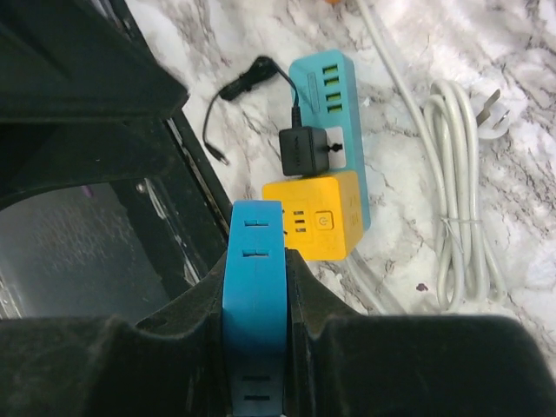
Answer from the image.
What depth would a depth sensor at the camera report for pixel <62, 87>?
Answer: 0.103 m.
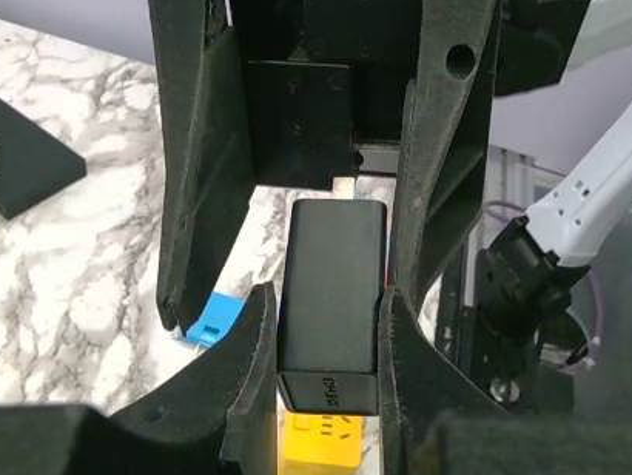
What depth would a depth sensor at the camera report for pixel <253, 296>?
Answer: 0.136 m.
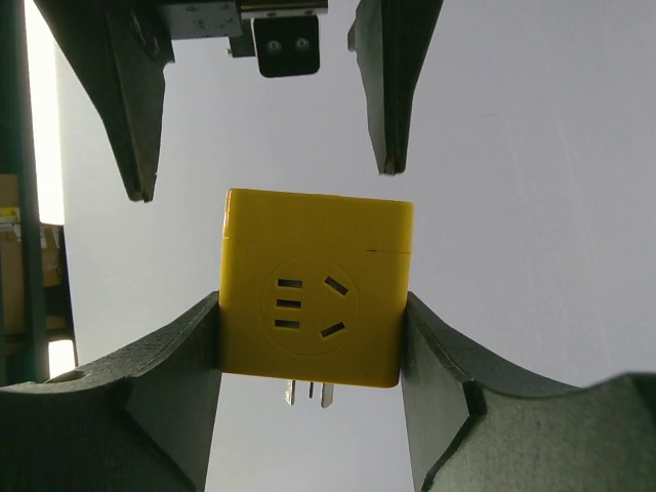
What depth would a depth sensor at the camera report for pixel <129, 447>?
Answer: 0.072 m.
